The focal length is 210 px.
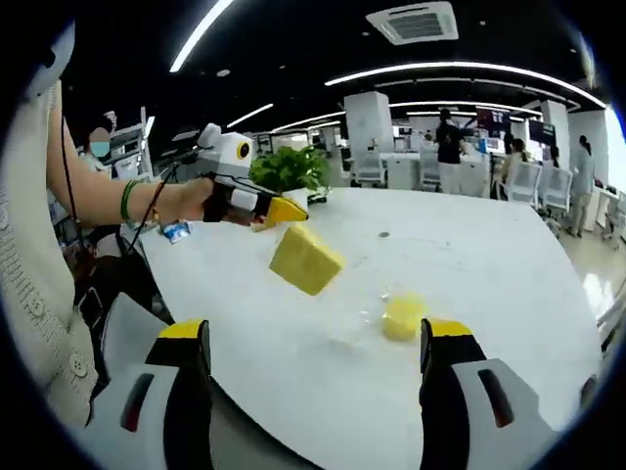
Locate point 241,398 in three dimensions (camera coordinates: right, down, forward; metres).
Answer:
(-0.111, 0.252, 0.222)

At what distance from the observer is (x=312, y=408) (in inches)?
8.02

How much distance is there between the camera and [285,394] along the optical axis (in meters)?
0.23

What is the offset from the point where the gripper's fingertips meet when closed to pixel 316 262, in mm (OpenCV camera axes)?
(-9, -16, 129)

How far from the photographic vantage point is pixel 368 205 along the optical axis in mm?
951

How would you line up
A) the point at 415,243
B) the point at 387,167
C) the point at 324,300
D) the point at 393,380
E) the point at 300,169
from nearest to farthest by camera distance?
the point at 393,380 → the point at 324,300 → the point at 415,243 → the point at 300,169 → the point at 387,167

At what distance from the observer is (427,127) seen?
519.8cm

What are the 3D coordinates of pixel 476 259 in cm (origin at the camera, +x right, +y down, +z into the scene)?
(42.5, 7.4, 41.4)

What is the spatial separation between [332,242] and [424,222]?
352 millimetres

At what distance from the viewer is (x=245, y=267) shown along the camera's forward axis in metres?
0.59

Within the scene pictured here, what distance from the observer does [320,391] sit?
0.754 feet

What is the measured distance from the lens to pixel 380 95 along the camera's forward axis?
4761 millimetres

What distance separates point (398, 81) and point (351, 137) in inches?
85.30

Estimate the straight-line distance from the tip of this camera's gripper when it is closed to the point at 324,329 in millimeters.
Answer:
248

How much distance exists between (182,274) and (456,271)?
2.699 feet

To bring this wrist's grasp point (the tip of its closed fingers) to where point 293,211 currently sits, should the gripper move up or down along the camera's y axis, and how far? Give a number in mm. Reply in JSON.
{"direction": "up", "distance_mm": 80}

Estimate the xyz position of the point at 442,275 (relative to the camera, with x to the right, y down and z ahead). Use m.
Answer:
(0.296, 0.102, 0.403)

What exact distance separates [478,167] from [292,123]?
16.049 feet

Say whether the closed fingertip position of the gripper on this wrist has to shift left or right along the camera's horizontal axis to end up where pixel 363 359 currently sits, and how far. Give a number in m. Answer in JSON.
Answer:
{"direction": "right", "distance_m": 0.064}

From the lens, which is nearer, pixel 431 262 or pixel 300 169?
pixel 431 262

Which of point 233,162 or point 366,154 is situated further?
point 366,154

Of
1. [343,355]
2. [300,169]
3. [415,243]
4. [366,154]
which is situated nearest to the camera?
[343,355]

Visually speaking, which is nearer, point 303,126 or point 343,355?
point 343,355

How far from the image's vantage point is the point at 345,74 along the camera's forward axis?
3.29 meters

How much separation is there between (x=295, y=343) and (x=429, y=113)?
709.8 cm

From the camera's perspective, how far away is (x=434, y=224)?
2.106 feet

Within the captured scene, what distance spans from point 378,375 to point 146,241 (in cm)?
151.8
